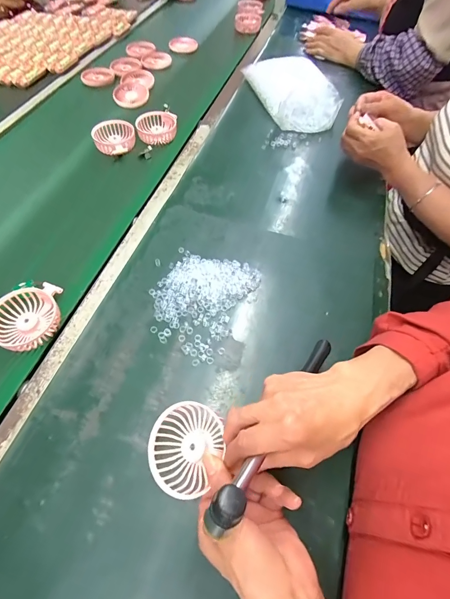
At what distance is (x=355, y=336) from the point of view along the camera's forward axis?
439 mm

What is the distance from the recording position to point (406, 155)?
21.99 inches

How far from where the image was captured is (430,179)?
0.56 m

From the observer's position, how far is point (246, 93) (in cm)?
80.6

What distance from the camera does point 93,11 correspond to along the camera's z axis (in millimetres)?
989

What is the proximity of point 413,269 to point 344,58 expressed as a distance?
2.244ft

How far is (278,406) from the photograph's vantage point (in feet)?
0.84

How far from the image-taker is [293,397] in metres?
0.26

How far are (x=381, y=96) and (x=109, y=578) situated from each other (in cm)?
83.8

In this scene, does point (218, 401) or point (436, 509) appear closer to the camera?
point (436, 509)

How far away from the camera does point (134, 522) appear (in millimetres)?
318

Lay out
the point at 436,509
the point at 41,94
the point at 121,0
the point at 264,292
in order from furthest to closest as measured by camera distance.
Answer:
the point at 121,0 → the point at 41,94 → the point at 264,292 → the point at 436,509

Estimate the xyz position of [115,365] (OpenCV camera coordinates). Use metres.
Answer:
(-0.145, 0.087, 0.398)

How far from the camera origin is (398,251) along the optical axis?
2.225 feet

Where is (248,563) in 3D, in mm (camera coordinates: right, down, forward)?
(17, 195, 226)

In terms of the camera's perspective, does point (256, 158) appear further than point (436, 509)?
Yes

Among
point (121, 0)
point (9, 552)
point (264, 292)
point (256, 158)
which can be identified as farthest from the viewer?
point (121, 0)

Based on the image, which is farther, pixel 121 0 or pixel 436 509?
pixel 121 0

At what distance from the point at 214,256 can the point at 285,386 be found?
0.28 meters

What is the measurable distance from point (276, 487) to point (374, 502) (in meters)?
0.09

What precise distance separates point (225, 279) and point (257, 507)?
0.975 ft

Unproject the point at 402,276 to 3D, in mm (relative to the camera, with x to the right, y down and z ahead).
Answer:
(381, -49, 669)

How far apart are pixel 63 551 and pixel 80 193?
0.67 m
